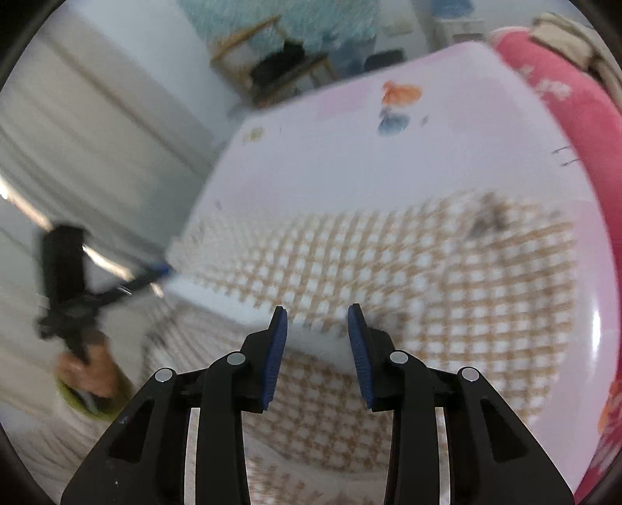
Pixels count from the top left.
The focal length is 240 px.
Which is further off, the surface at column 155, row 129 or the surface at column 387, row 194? the surface at column 155, row 129
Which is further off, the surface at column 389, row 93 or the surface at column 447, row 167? the surface at column 389, row 93
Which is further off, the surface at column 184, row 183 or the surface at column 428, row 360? the surface at column 184, row 183
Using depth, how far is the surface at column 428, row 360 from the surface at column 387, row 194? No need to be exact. 15 centimetres
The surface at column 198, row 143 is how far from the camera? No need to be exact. 136 centimetres
